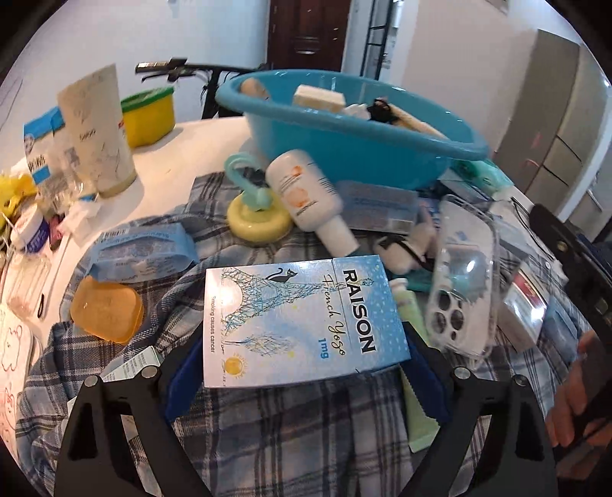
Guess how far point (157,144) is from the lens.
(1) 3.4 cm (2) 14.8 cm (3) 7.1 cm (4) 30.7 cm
(4) 30.7 cm

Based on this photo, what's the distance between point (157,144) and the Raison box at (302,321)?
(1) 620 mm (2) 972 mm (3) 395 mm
(3) 395 mm

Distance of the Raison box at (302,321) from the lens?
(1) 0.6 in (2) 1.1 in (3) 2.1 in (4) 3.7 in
(4) 3.7 in

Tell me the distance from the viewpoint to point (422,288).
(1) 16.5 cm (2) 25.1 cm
(1) 16.5 cm

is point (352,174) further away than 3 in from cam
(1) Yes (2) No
(1) Yes

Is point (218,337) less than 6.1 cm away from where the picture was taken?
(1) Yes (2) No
(2) No

